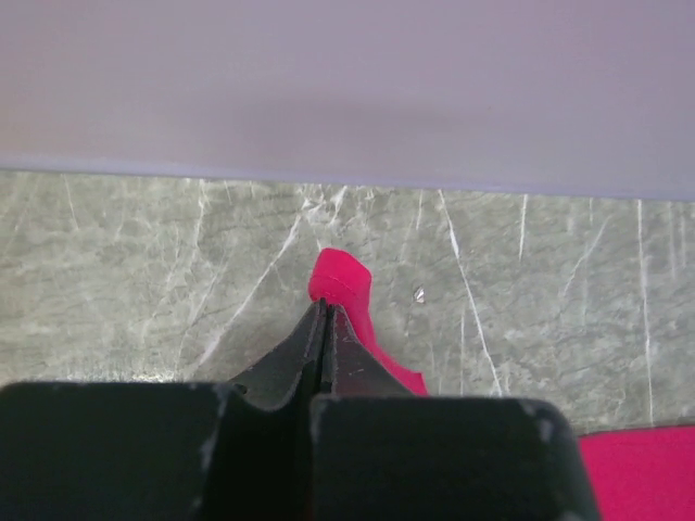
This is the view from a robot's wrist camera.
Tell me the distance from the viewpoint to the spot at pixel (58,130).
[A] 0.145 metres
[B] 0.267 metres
B
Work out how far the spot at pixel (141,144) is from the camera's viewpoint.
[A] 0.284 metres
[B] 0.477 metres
A
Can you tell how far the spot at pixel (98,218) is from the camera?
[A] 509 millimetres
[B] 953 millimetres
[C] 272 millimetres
C
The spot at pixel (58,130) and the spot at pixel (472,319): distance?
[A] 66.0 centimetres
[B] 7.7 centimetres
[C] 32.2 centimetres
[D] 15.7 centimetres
C
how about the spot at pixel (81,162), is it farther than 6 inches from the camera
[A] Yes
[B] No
A
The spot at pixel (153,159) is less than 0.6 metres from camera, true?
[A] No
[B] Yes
B
